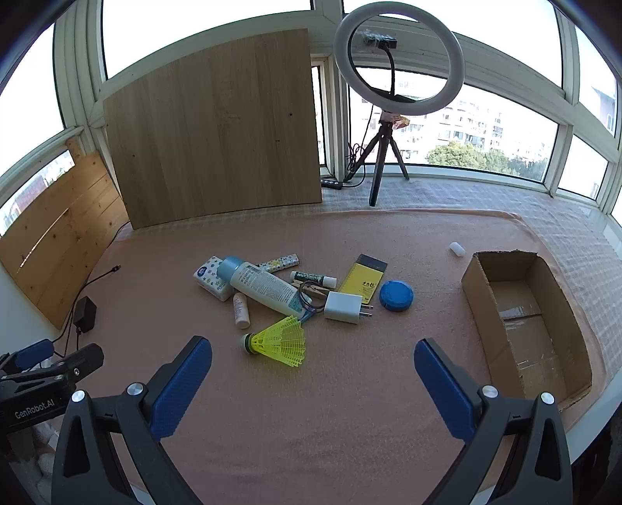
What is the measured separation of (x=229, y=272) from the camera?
0.33 meters

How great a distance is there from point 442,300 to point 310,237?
254 millimetres

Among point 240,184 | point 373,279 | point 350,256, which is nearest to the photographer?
point 373,279

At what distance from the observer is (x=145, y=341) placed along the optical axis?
1.005ft

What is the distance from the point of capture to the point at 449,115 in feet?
1.63

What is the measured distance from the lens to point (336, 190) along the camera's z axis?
1.830 ft

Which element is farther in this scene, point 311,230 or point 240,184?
point 240,184

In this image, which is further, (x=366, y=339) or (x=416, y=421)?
(x=366, y=339)

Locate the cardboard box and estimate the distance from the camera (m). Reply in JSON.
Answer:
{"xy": [472, 288], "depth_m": 0.295}

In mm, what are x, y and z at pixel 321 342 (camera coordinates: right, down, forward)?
(12, 92, 297)

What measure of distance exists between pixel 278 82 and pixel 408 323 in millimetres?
491

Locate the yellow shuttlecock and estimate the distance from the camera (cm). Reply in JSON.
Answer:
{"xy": [281, 342], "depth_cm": 26.9}

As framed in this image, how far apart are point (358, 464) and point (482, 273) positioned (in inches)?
11.06

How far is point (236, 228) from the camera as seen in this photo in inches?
19.02

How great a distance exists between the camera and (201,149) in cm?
44.2

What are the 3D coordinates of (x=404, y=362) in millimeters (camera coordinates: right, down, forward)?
(113, 113, 265)

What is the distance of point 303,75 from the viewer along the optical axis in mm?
360

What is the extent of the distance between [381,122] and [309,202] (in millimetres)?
245

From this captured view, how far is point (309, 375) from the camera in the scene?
0.27 m
